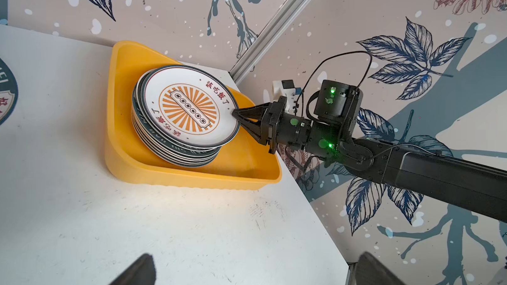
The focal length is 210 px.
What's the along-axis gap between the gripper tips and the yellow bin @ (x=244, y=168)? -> 14.7 in
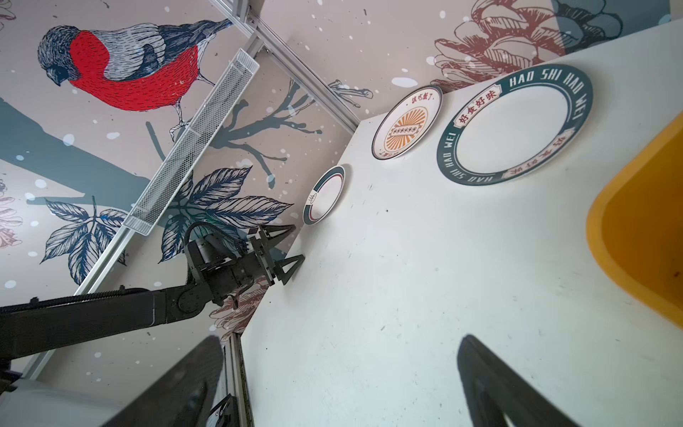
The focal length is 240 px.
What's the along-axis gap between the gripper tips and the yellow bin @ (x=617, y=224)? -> 2.9 in
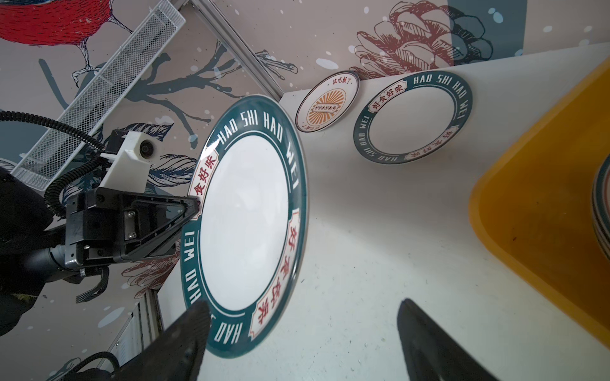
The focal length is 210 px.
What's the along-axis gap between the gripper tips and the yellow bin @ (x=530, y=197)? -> 5.0 in
